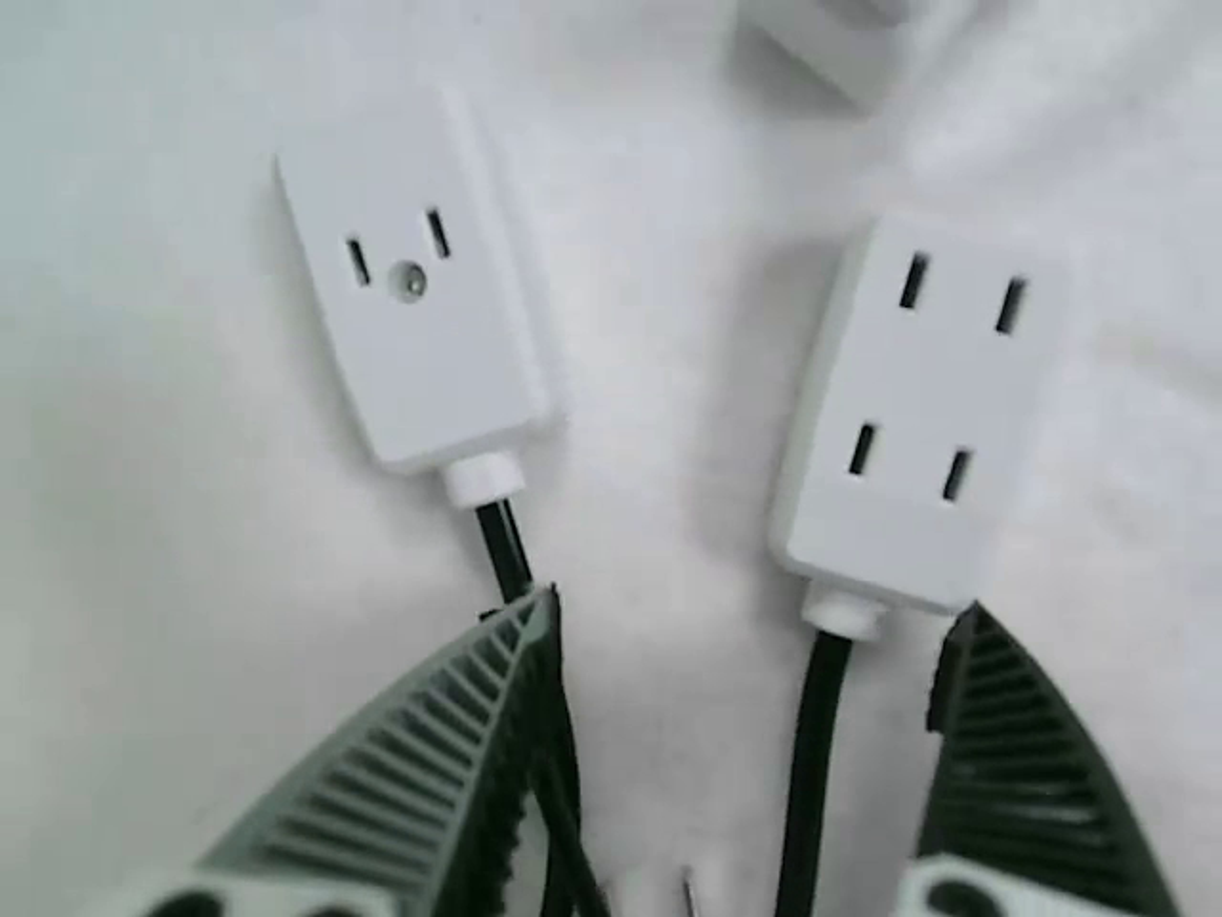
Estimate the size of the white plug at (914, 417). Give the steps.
Real size ≈ 5.7 cm
Opposite edges: (849, 637), (968, 240)
Size in pixels = sqrt((968 - 849)^2 + (637 - 240)^2) = 414 px
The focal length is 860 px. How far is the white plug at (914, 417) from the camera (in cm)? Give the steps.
Depth = focal length * real size / size in pixels = 860 * 5.7 / 414 = 11.8 cm
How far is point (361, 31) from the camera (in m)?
0.135
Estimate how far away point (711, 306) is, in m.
0.132
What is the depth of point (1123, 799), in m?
0.081
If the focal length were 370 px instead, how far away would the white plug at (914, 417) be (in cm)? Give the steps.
Depth = focal length * real size / size in pixels = 370 * 5.7 / 414 = 5.1 cm
